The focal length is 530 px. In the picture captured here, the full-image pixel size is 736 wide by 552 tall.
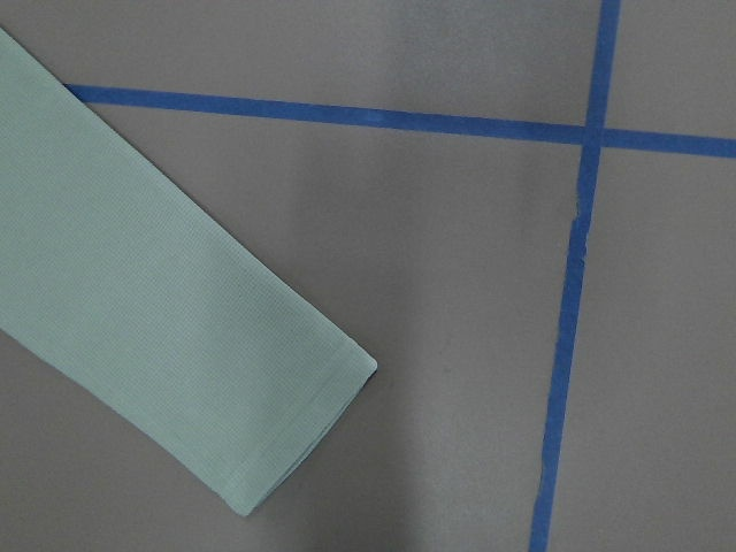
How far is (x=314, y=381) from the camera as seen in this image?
31.1cm

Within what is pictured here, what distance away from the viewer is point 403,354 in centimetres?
30.7

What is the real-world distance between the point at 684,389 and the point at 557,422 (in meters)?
0.071

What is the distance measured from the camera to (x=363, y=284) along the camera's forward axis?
1.008ft

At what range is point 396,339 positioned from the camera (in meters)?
0.307

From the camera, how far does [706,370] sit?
0.948 feet

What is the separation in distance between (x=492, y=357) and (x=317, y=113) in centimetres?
17.1

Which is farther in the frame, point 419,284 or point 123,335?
point 123,335

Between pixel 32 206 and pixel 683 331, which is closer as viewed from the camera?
pixel 683 331

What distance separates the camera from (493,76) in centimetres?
29.3

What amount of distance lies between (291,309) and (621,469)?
0.678 feet

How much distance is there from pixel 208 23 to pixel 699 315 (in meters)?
0.321

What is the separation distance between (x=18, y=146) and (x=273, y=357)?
0.204 metres

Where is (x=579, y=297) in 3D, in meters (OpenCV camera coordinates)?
(0.116, 0.013, 0.294)

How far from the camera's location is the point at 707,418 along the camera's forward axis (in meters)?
0.290

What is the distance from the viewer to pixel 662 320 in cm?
29.0

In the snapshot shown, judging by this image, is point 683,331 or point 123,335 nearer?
point 683,331

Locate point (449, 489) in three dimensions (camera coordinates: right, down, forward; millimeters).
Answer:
(46, 125, 308)

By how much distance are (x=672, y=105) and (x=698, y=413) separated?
168 millimetres

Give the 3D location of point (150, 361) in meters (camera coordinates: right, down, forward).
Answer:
(-0.133, 0.053, 0.323)

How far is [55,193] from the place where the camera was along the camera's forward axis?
1.066 ft
